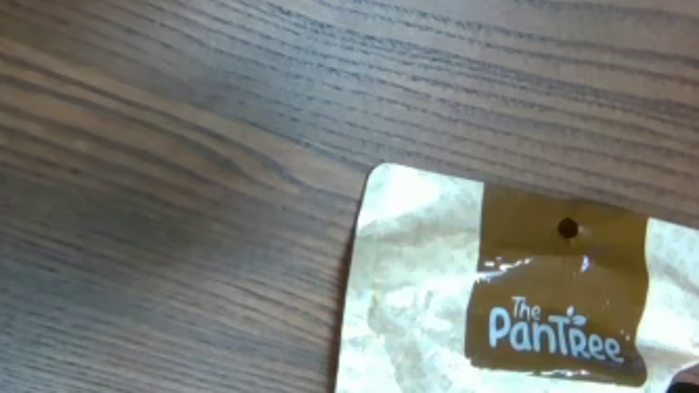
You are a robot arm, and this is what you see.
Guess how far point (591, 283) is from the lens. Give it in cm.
27.0 centimetres
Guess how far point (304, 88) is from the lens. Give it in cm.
23.1 centimetres
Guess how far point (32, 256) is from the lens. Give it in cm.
22.0 centimetres
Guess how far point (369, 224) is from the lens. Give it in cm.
24.8 centimetres
